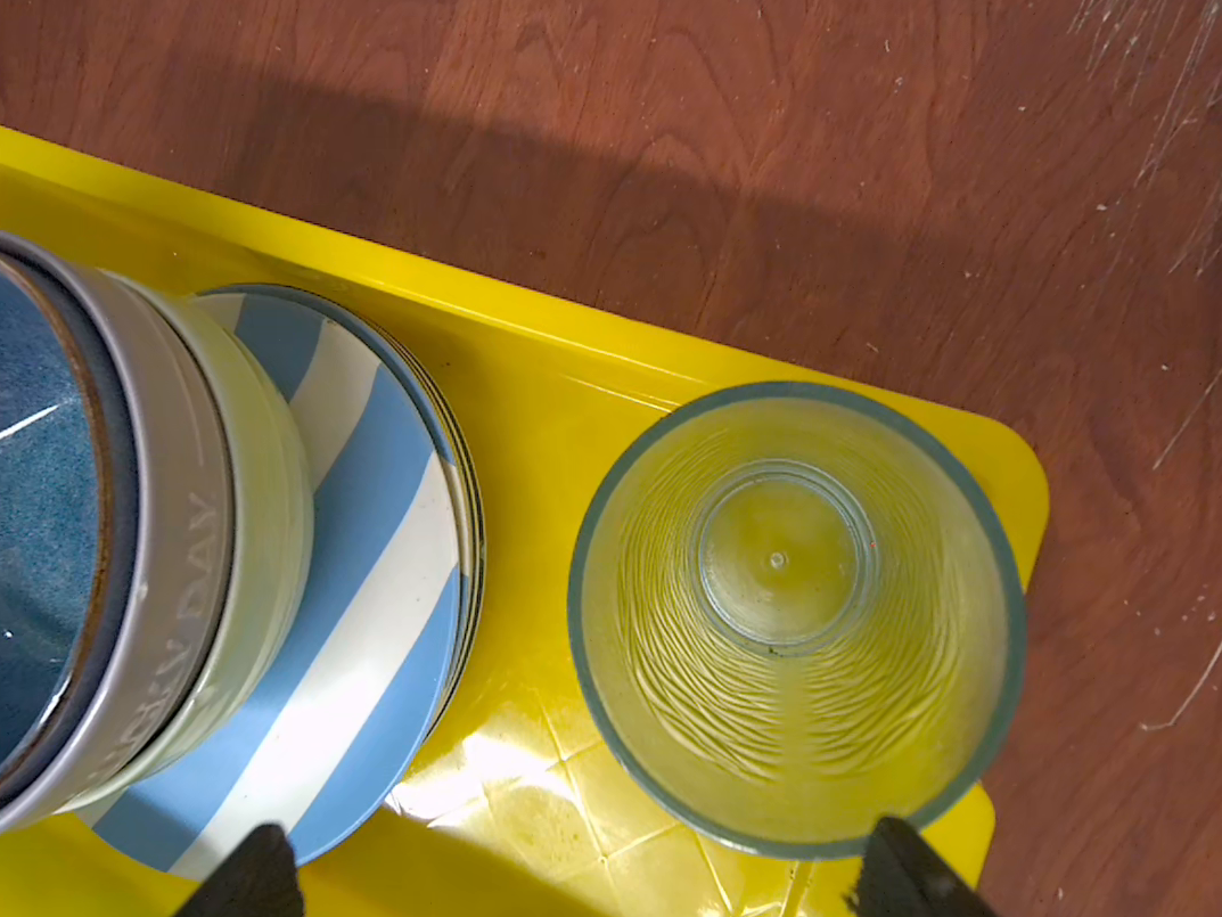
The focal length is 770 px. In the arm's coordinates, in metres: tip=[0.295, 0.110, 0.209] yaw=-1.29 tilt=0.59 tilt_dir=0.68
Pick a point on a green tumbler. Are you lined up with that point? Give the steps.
Green tumbler: at (781, 613)
Spot straight below the gripper: (648, 716)
Gap right in the image ≈ 0.027 m
Gap up in the image ≈ 0.001 m
Image right, in the arm's axes = (cos(yaw), sin(yaw)) = (cos(-1.29), sin(-1.29)) = (0.277, -0.961)
Image up, in the arm's axes = (-sin(yaw), cos(yaw)) = (0.961, 0.277)
Move = gap right * image right + gap up * image up = 0.027 * (0.277, -0.961) + 0.001 * (0.961, 0.277) = (0.008, -0.026) m
Target = tip + move = (0.295, 0.110) + (0.008, -0.026) = (0.303, 0.084) m
Distance to move = sqrt(0.008^2 + (-0.026)^2) = 0.027 m
Lined up (within 0.02 m)? 0.027 >= 0.02, so no
